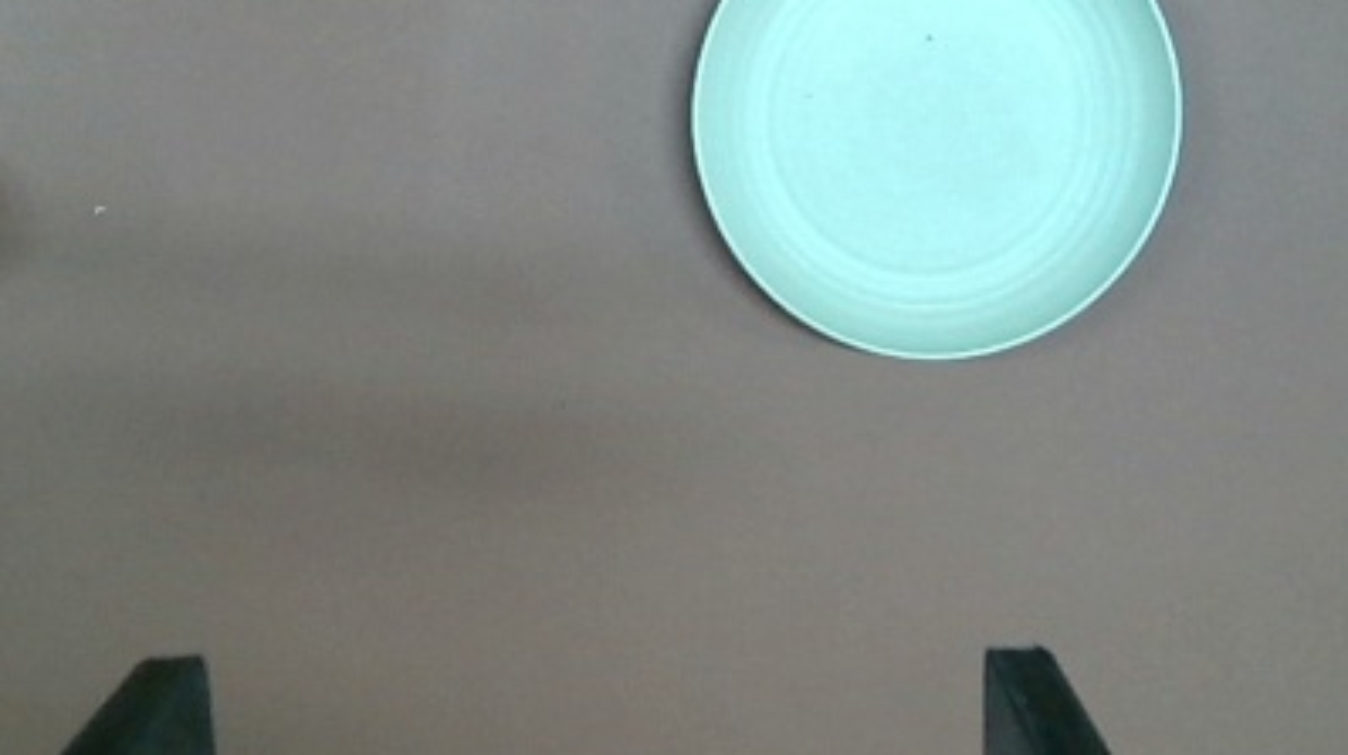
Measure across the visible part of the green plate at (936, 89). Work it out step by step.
Physical size ≈ 22.7 cm
Opposite edges: (692, 113), (1180, 113)
Size in pixels = 1180 - 692 = 488 px
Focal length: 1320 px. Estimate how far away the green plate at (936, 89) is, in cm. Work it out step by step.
Distance from the camera = focal length · physical size / size in pixels = 1320 · 22.7 / 488 = 61.4 cm
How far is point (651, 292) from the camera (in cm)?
62.5
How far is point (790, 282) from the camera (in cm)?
61.4
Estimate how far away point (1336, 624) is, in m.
0.637
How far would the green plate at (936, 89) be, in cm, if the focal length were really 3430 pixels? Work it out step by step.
Distance from the camera = focal length · physical size / size in pixels = 3430 · 22.7 / 488 = 159.6 cm
